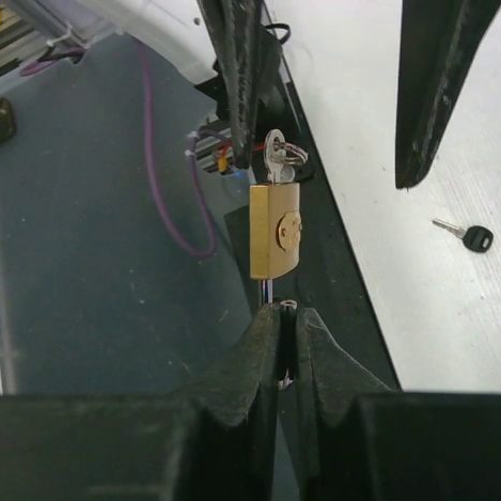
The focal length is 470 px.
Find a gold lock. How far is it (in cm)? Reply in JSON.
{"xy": [276, 224], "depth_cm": 15.9}
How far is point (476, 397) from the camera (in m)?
0.033
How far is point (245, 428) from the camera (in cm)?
6.4
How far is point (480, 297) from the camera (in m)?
0.469
